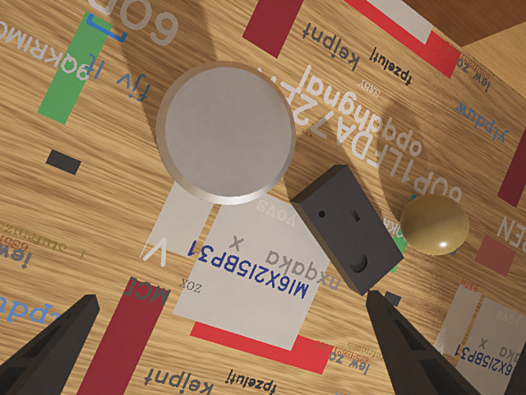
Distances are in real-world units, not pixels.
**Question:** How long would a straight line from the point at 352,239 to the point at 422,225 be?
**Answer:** About 6 cm.

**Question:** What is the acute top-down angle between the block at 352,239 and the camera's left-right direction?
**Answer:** About 54 deg.

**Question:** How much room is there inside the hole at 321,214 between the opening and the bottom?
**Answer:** About 1 cm.

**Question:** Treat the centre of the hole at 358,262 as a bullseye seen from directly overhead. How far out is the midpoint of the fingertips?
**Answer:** About 14 cm.

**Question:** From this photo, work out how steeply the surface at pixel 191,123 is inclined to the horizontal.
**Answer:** About 0 deg.

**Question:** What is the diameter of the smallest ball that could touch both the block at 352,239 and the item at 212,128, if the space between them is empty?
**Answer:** About 6 cm.

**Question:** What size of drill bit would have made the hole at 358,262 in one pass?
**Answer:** About 2 cm.

